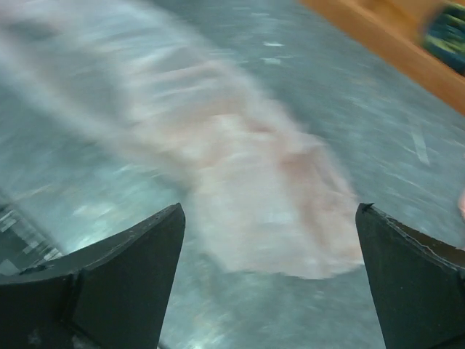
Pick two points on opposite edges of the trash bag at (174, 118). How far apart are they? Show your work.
Real span ~ 16.4 cm
Edges: (138, 162), (224, 60)
Span in pixels = sqrt((224 - 138)**2 + (162 - 60)**2) = 133 px
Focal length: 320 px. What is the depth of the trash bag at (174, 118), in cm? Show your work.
Depth = focal length * real span / span in pixels = 320 * 16.4 / 133 = 39.5 cm
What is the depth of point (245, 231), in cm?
36.2
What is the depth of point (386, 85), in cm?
42.2
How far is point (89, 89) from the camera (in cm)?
36.4
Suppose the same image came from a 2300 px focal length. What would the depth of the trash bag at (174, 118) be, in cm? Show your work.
Depth = focal length * real span / span in pixels = 2300 * 16.4 / 133 = 283.6 cm
